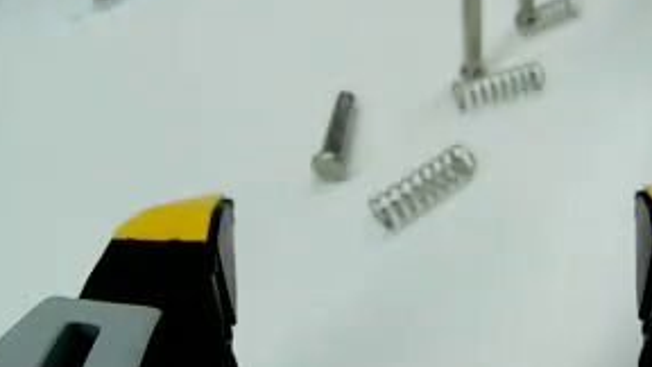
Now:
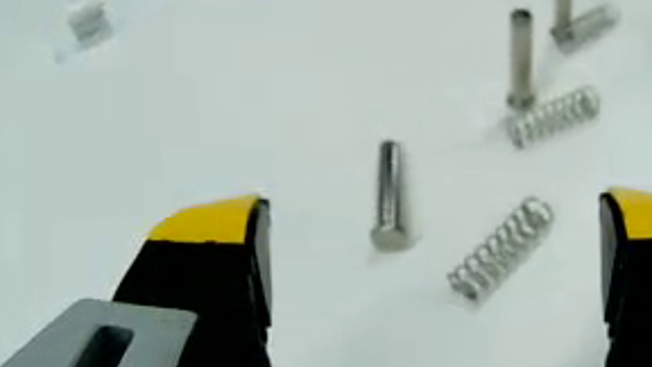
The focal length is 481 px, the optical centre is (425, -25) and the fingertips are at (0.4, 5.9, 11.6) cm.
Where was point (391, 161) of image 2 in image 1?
[344, 109]
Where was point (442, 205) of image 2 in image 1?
[383, 148]
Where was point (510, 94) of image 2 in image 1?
[463, 65]
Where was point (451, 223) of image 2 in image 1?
[387, 165]
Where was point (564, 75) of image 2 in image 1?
[520, 54]
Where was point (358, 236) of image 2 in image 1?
[305, 168]
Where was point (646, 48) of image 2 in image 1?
[607, 36]
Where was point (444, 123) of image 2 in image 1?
[401, 85]
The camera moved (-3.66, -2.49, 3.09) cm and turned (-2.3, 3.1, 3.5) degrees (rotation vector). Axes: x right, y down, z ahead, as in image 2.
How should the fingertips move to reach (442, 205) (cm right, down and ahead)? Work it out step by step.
In image 1: (383, 148)
Lens distortion: significant, but it mostly cancels in the depth
Without the rotation = (383, 148) rotated by (2.3, -3.1, -3.5) degrees = (367, 130)
Shift in x = 367 − 442 = -75 px
Pixels from centre = 367 − 425 = -58 px
Depth = (focal length × move right − pixels from centre × move ahead) ÷ shift = (481 × (-3.66) − (-58) × 3.09) ÷ (-75) = (-1760.46 − (-179.22)) ÷ (-75) = -1581.24 ÷ (-75) = 21.1 cm
Right of the camera ≈ 0.8 cm
Down from the camera ≈ 11.0 cm
Offset = (right, down, depth) − fingertips = (0.8, 11.0, 21.1) − (0.4, 5.9, 11.6) = (0.4, 5.1, 9.5) cm
Between the fingers? no
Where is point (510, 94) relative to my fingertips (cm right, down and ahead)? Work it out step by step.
In image 1: (463, 65)
Lens distortion: small
Without the rotation = (463, 65) rotated by (2.3, -3.1, -3.5) degrees = (442, 43)
Shift in x = 442 − 510 = -68 px
Pixels from centre = 442 − 425 = 17 px
Depth = (focal length × move right − pixels from centre × move ahead) ÷ shift = (481 × (-3.66) − 17 × 3.09) ÷ (-68) = (-1760.46 − 52.53) ÷ (-68) = -1812.99 ÷ (-68) = 26.7 cm
Right of the camera ≈ 4.8 cm
Down from the camera ≈ 6.8 cm
Offset = (right, down, depth) − fingertips = (4.8, 6.8, 26.7) − (0.4, 5.9, 11.6) = (4.4, 0.9, 15.1) cm
Between the fingers? no
